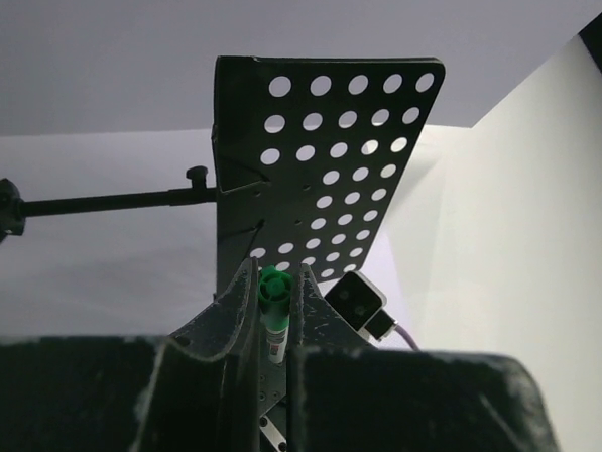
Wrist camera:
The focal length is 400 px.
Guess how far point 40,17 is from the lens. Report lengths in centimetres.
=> Approximately 59 cm.
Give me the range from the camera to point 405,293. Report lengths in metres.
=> That's 0.91 m.
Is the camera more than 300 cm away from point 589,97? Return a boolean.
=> False
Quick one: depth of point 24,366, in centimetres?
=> 3 cm from the camera.
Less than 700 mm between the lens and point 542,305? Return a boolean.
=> False
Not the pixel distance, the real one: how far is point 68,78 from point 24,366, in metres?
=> Roughly 0.82 m.
